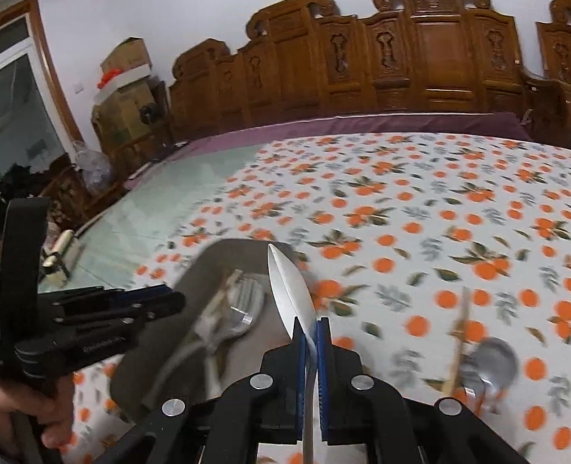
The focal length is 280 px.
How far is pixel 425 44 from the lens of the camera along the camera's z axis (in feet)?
2.875

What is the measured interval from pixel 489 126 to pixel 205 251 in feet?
3.307

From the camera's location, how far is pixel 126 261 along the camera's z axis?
49.0 centimetres

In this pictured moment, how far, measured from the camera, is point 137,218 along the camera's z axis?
655mm

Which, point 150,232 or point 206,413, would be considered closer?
point 206,413

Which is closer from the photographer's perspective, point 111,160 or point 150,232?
point 150,232

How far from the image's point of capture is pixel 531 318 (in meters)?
0.167

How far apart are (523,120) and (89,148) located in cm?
265.4

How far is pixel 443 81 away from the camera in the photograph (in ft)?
2.965

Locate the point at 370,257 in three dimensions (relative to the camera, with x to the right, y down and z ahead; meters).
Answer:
(0.092, 0.027, 0.294)

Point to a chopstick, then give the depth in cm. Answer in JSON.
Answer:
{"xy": [461, 333], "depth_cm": 18.8}

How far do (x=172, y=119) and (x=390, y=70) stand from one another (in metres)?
1.542

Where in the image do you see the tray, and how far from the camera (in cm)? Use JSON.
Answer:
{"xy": [203, 260], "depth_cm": 30.5}

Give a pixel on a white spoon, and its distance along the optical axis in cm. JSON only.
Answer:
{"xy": [292, 288], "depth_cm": 12.7}

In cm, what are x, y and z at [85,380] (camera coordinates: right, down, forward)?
(-27.7, 18.7, 26.6)

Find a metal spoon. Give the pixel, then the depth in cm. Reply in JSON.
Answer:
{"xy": [493, 356], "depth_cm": 15.5}

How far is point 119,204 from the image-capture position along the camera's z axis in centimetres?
82.8

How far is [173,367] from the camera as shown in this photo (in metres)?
0.227

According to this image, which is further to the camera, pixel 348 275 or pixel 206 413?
pixel 348 275

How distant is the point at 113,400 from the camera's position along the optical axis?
0.177m

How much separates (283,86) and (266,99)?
132 mm
